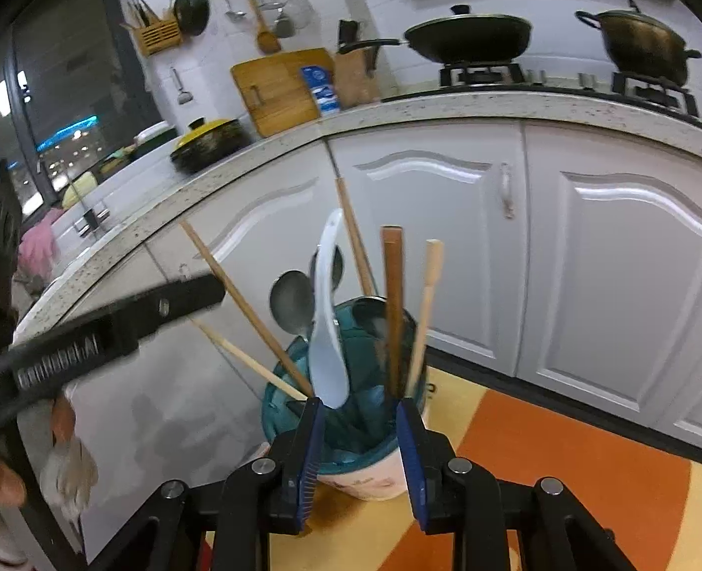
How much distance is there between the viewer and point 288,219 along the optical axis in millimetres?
666

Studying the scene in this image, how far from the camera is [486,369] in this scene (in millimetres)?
815

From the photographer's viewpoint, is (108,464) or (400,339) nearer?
(400,339)

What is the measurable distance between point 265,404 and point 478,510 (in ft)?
0.59

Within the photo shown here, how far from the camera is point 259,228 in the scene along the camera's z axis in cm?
61.5

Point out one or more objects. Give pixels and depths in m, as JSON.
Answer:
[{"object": "translucent teal holder", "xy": [278, 415], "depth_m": 0.206}, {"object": "dull metal ladle", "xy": [292, 301], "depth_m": 0.222}, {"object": "orange mat", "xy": [552, 455], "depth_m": 0.200}]

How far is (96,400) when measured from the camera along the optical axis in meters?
0.40

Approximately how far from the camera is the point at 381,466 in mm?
155

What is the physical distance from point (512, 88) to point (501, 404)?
18.87 inches

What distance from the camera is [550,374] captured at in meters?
0.64

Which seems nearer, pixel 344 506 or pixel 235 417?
pixel 344 506

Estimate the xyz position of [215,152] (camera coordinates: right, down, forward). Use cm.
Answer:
(-39.2, -40.5, 78.3)

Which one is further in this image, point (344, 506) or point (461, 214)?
point (461, 214)

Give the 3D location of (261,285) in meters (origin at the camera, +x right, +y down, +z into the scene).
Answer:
(-0.194, -0.002, 0.649)

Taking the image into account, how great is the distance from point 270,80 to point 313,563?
1.11 m

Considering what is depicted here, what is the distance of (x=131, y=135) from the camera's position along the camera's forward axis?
82.6 cm

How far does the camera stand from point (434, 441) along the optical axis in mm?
89

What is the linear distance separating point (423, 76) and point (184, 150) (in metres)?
0.84
